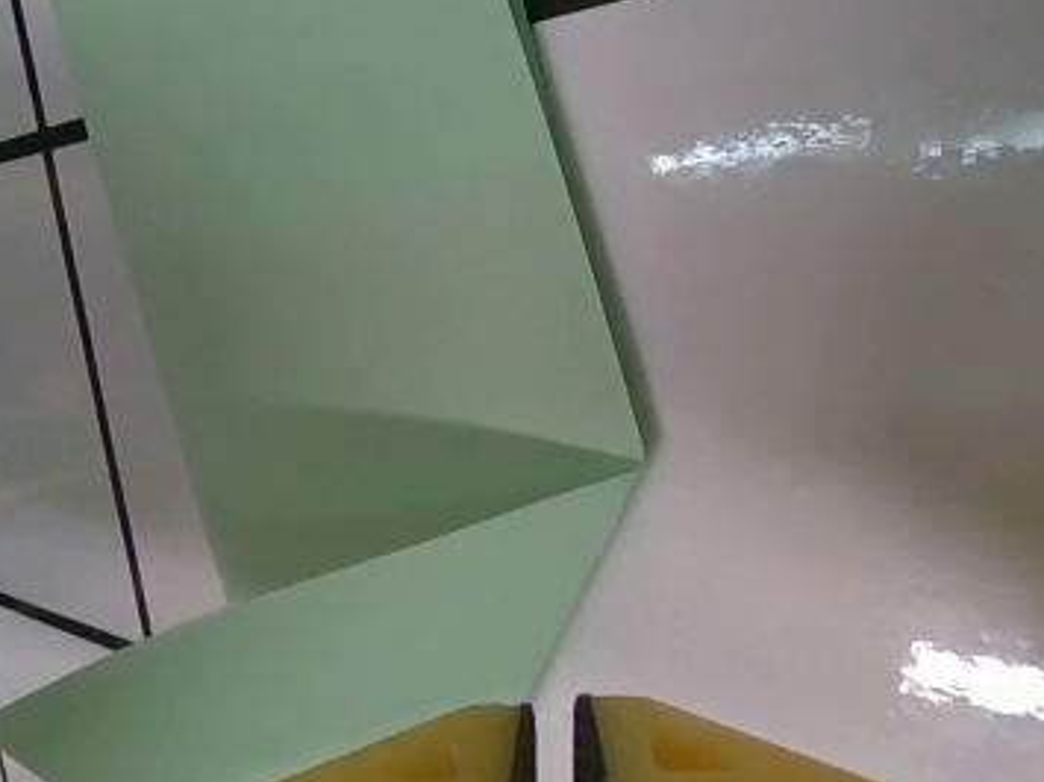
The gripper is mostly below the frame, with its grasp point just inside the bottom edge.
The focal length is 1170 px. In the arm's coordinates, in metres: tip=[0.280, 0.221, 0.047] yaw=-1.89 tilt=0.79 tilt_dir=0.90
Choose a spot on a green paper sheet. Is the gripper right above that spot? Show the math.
Green paper sheet: at (292, 33)
Where the gripper would land: (797, 609)
Offset right in the picture: about -0.076 m
Offset up in the picture: about 0.059 m
Picture right, in the arm's axes = (cos(yaw), sin(yaw)) = (cos(-1.89), sin(-1.89)) = (-0.314, -0.949)
Picture up, in the arm's axes = (-sin(yaw), cos(yaw)) = (0.949, -0.314)
Move = offset right * picture right + offset up * picture up = -0.076 * (-0.314, -0.949) + 0.059 * (0.949, -0.314) = (0.080, 0.054) m
New position = tip + move = (0.280, 0.221) + (0.080, 0.054) = (0.360, 0.275) m
Length of the move = sqrt(0.080^2 + 0.054^2) = 0.097 m
Lined up (within 0.02 m)? 0.097 >= 0.02, so no
